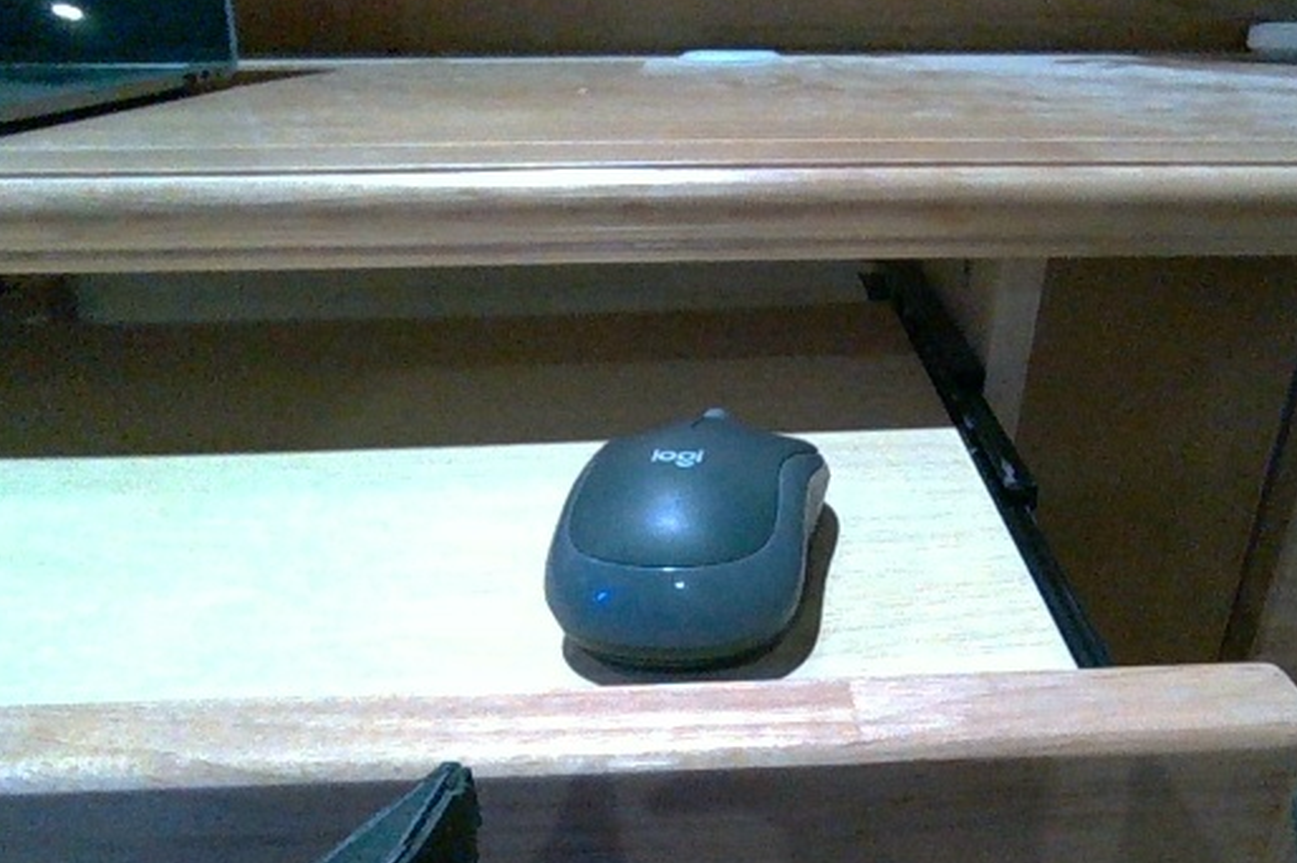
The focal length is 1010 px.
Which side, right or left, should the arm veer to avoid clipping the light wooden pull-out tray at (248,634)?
right
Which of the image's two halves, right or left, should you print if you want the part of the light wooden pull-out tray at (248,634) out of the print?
right
